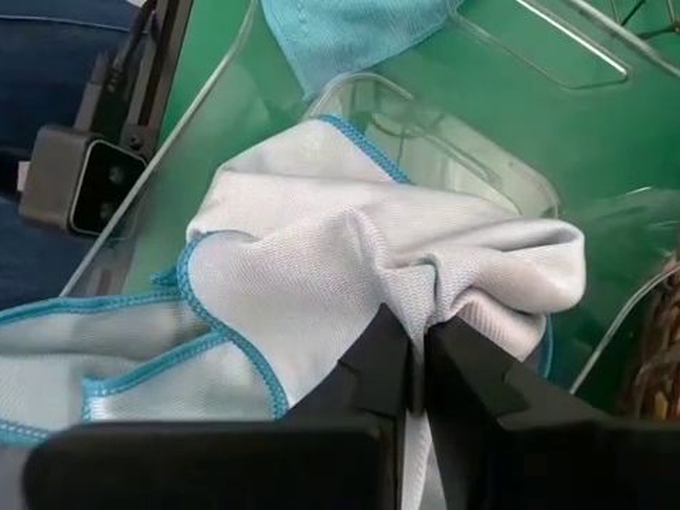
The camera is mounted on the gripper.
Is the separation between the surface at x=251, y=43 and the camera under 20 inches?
Yep.

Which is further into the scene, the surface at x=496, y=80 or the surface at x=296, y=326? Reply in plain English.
I think the surface at x=496, y=80.

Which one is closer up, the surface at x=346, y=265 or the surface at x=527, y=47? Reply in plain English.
The surface at x=346, y=265 is closer.

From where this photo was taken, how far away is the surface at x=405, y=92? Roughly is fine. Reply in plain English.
Looks like 10 inches.

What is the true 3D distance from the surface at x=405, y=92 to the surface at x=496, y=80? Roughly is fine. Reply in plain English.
2 inches

